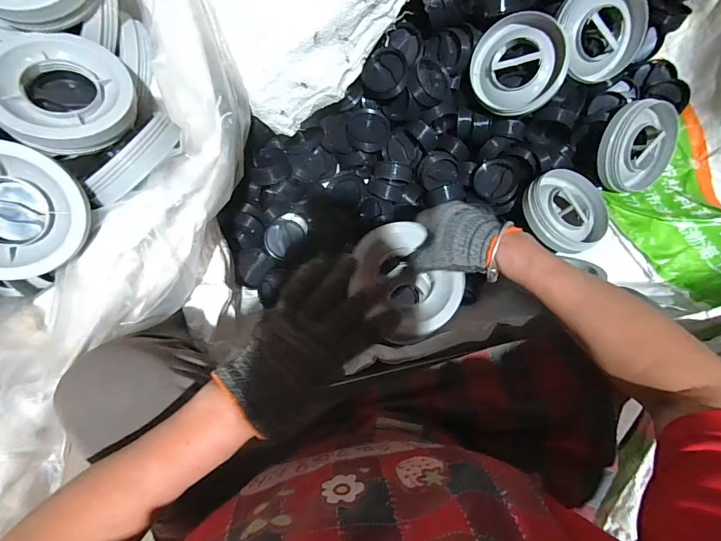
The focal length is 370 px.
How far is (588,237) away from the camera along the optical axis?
606mm

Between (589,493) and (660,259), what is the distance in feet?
1.30

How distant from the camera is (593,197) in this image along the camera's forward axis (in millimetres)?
593

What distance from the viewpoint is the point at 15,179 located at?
0.37m

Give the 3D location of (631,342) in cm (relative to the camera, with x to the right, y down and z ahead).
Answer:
(22.0, 5.8, 29.8)

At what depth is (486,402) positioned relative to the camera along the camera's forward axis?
430mm

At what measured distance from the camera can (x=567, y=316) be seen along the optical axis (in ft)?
1.10

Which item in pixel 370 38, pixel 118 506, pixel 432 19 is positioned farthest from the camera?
pixel 432 19

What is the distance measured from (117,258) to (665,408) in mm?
546

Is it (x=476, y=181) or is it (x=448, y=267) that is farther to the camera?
(x=476, y=181)

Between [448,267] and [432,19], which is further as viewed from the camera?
[432,19]

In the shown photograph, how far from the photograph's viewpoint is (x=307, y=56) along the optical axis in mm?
463

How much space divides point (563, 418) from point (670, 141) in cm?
49.4

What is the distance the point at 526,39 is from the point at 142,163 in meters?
0.55

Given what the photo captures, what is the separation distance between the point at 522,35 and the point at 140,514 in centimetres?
71.2

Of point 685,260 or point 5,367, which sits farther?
point 685,260

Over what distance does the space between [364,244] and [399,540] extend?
29.8cm

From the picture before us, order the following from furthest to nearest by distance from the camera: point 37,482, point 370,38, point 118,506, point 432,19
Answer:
point 432,19 > point 370,38 > point 37,482 > point 118,506

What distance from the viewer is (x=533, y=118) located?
606 millimetres

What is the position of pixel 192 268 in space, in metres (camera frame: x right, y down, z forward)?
(-0.206, -0.002, 0.455)

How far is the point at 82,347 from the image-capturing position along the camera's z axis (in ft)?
1.23

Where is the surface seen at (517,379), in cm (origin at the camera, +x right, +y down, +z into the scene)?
(18.0, 12.5, 42.3)

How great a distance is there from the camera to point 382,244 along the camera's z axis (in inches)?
17.22
